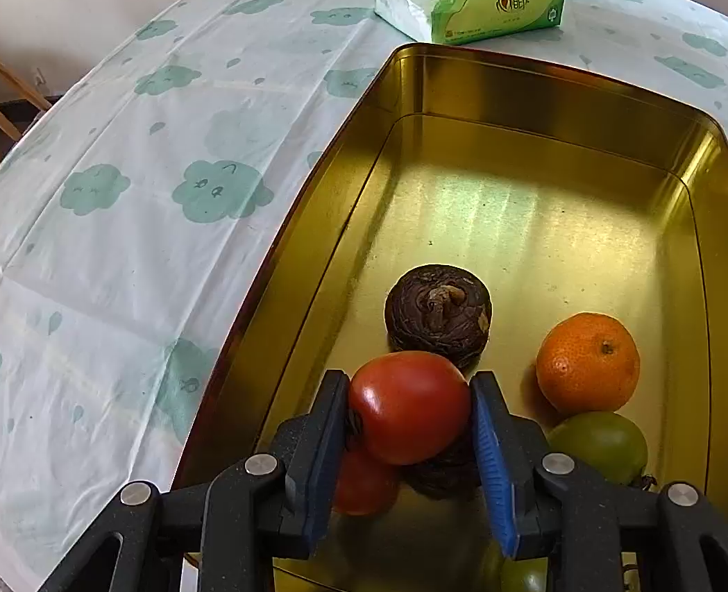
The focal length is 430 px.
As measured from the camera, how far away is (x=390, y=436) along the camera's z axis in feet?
0.345

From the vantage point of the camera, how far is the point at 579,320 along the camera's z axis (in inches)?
5.29

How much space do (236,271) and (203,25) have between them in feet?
1.070

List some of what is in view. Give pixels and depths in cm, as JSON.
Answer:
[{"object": "dark brown ridged fruit", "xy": [437, 312], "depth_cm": 14.3}, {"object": "green fruit", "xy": [604, 443], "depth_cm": 10.6}, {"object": "red tomato", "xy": [409, 406], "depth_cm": 10.5}]

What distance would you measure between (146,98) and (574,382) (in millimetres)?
350

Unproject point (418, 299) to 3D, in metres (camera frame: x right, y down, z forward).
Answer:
(0.019, 0.001, 0.148)

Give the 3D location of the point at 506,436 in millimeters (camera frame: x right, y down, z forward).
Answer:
(30, 31, 85)

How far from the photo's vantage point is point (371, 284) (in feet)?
0.592

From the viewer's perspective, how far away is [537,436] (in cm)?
8.6

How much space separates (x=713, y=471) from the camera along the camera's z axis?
116 mm

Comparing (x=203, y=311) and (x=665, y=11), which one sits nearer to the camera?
(x=203, y=311)

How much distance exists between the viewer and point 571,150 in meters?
0.208

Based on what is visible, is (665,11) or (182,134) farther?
(665,11)

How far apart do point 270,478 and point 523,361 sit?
114 millimetres

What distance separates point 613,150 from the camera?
200mm

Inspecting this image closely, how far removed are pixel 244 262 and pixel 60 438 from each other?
12.9 centimetres

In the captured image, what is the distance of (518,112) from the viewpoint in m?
0.205

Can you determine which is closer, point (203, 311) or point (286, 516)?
point (286, 516)
